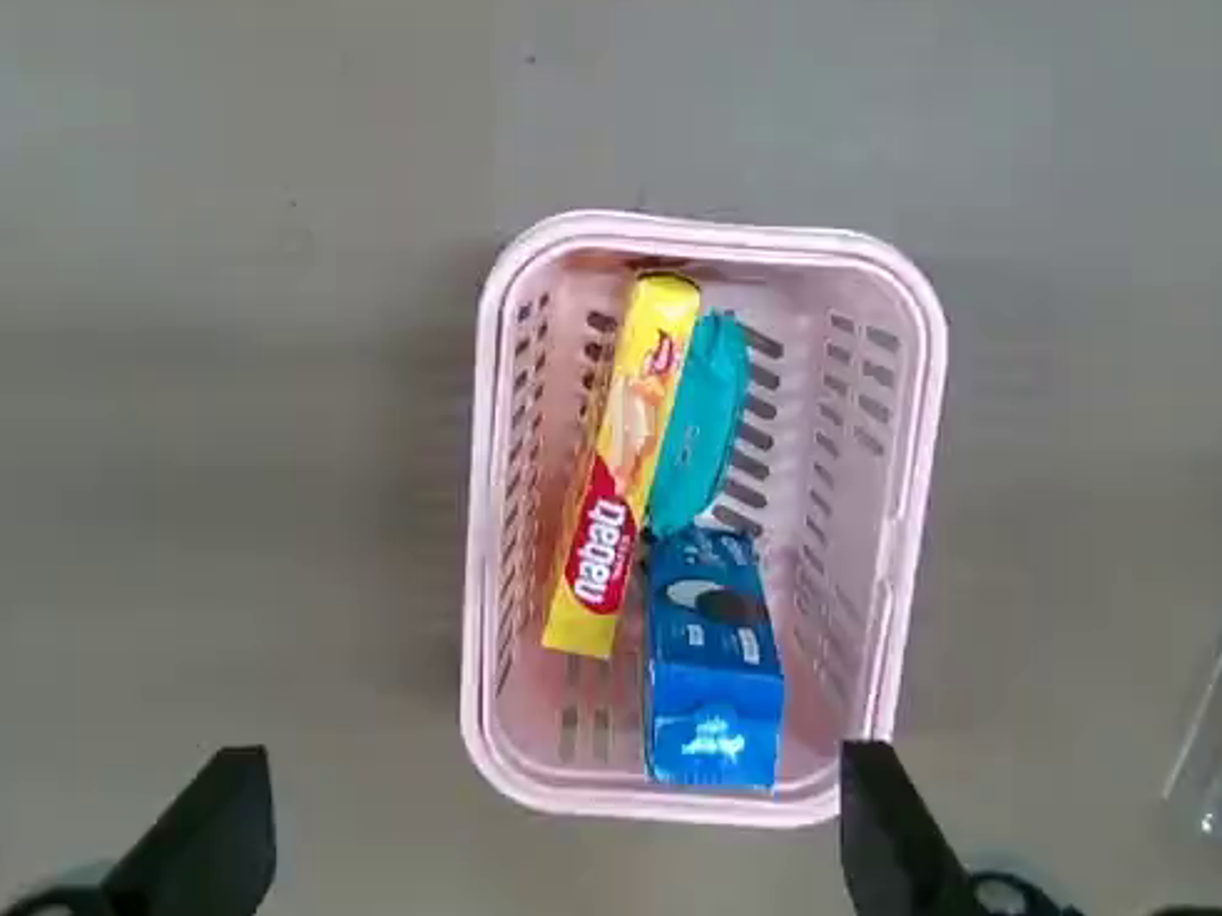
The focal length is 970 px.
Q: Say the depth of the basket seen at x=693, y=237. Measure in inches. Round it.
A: About 16 in.
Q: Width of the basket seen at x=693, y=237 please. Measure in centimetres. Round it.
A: About 20 cm across.
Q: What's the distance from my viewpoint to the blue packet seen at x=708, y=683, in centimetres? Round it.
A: 41 cm from the camera.
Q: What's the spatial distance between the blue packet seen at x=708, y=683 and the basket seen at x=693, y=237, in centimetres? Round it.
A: I get 19 cm.
